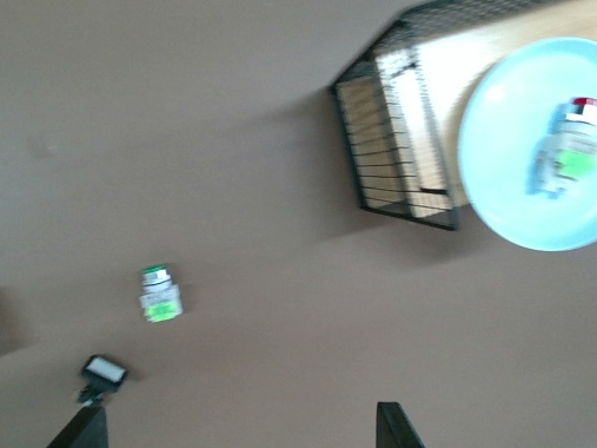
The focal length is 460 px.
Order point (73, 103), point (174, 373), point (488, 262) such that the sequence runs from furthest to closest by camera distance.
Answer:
point (488, 262) → point (174, 373) → point (73, 103)

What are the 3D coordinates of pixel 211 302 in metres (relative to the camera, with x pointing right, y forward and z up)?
(-0.110, 0.568, -0.099)

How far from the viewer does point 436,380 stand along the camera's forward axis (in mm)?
622

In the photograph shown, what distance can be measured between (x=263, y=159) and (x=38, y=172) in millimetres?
267

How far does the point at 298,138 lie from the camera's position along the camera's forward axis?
1.846 ft

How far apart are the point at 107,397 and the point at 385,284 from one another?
38.7 centimetres

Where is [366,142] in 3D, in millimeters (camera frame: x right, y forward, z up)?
(80, 549, 96)

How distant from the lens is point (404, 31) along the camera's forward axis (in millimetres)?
328

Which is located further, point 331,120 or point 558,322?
point 558,322

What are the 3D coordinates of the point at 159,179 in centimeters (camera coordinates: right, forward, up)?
(-16.8, 54.4, 5.3)

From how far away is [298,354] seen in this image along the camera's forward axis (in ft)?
1.939

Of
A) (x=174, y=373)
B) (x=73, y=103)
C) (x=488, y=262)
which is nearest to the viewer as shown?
(x=73, y=103)

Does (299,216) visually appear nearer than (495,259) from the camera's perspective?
Yes

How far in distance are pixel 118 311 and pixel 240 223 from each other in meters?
0.189

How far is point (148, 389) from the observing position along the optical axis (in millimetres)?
569

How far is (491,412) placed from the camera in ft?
2.096

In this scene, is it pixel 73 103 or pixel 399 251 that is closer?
pixel 73 103

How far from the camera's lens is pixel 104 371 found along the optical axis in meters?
0.533

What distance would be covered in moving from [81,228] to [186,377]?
0.229 meters

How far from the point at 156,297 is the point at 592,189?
0.469 meters

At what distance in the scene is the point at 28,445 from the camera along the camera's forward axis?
554 millimetres

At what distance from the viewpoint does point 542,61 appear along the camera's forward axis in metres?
0.413

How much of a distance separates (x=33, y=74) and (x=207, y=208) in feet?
0.820
